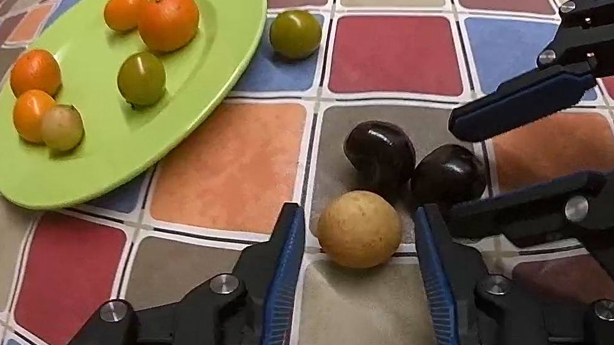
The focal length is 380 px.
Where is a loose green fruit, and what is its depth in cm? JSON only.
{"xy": [294, 33], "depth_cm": 19.4}
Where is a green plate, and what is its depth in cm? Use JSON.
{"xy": [73, 167], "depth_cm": 15.1}
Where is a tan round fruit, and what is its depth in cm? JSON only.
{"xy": [359, 227], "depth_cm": 11.9}
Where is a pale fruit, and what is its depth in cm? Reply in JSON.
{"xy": [62, 127], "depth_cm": 15.6}
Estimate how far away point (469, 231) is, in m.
0.119
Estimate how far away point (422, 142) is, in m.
0.166
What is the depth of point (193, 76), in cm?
19.1
